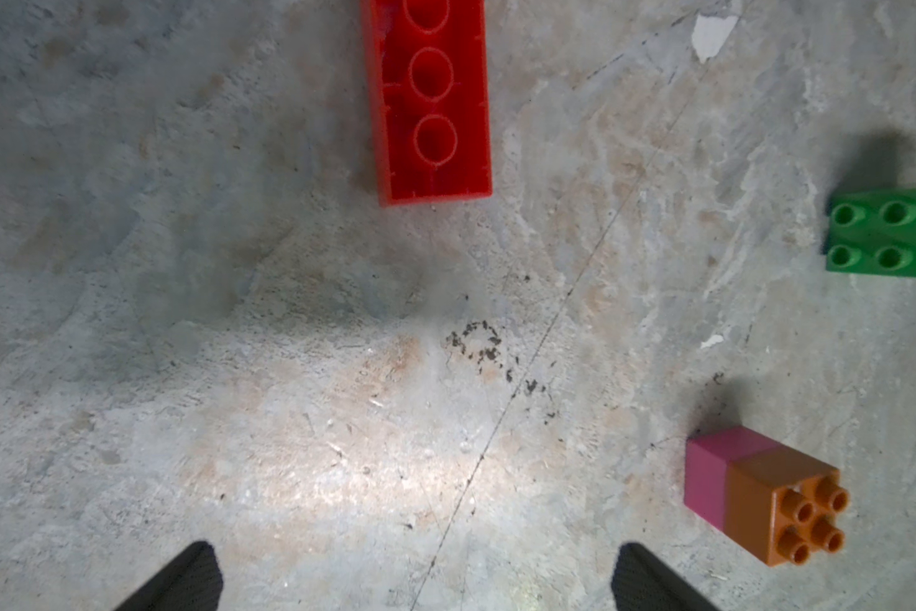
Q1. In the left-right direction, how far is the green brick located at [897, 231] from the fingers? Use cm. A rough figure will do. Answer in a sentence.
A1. Lining my fingers up with the green brick located at [897, 231] takes a sideways move of 19 cm to the right.

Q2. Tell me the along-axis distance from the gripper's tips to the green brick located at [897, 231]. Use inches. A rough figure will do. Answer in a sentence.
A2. The fingertips would come level with the green brick located at [897, 231] after a forward move of 4 in.

